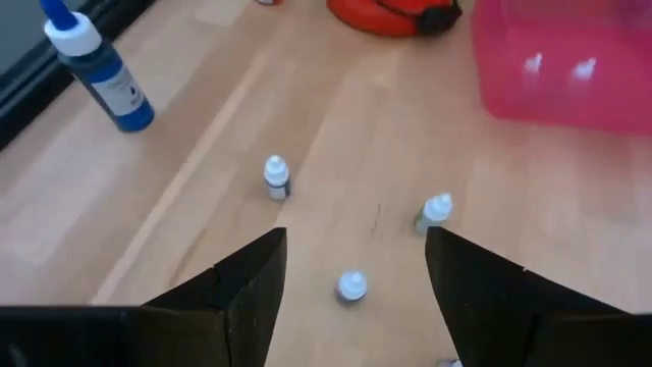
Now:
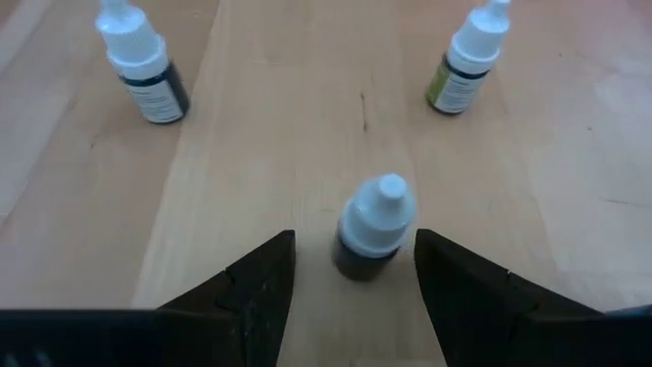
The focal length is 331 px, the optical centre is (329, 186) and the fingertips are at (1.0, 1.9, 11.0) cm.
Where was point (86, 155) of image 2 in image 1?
[239, 208]
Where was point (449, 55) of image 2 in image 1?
[423, 209]
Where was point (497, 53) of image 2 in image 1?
[445, 218]
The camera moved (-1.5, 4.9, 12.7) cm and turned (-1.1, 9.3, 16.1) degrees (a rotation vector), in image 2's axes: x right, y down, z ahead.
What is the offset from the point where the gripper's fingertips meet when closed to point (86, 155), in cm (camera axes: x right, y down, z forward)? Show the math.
Same point in image 1: (239, 208)
Lens distortion: small
With the camera's turn undone = (239, 208) rotated by (1.1, -9.3, -16.1) degrees = (189, 236)
Shift in x = 189 - 86 = 103 px
Pixels from centre = 189 - 329 = -140 px
Depth = (focal length * move right - pixels from centre * move ahead) / shift = (331 * (-1.5) - (-140) * 12.7) / 103 = (-496.5 - (-1778)) / 103 = 1281.5 / 103 = 12.4 cm
Right of the camera = (x - centre x) * depth / focal length = (86 - 329) * 12.4 / 331 = -9.1 cm
Down from the camera = (y - centre y) * depth / focal length = (155 - 186) * 12.4 / 331 = -1.2 cm
From the fingertips = (right, down, depth) - fingertips = (-9.1, -1.2, 12.4) - (1.0, 1.9, 11.0) = (-10.1, -3.1, 1.4) cm
Would closing now pinch that exact spot? no
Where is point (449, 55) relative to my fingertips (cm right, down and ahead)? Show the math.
Same point in image 1: (423, 209)
Lens distortion: small
With the camera's turn undone = (423, 209) rotated by (1.1, -9.3, -16.1) degrees = (369, 183)
Shift in y = 183 - 55 = 128 px
Pixels from centre = 183 - 186 = -3 px
Depth = (focal length * move down - pixels from centre * move ahead) / shift = (331 * 4.9 - (-3) * 12.7) / 128 = (1621.9 - (-38.1)) / 128 = 1660 / 128 = 13.0 cm
Right of the camera = (x - centre x) * depth / focal length = (449 - 329) * 13.0 / 331 = 4.7 cm
Down from the camera = (y - centre y) * depth / focal length = (55 - 186) * 13.0 / 331 = -5.1 cm
From the fingertips = (right, down, depth) - fingertips = (4.7, -5.1, 13.0) - (1.0, 1.9, 11.0) = (3.7, -7.0, 2.0) cm
Would closing now pinch that exact spot? no
